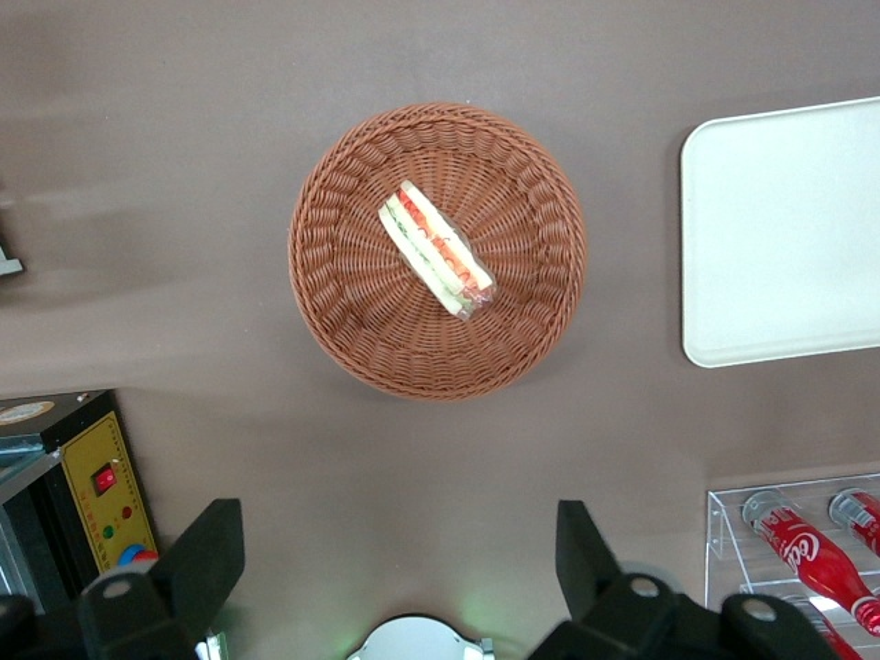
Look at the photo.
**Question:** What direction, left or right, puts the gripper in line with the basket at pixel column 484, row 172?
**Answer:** Right.

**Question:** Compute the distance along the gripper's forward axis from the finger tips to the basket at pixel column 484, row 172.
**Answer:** The basket at pixel column 484, row 172 is 16.0 in ahead.

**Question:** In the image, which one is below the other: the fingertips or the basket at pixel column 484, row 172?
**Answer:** The fingertips appear below the basket at pixel column 484, row 172 in the image.

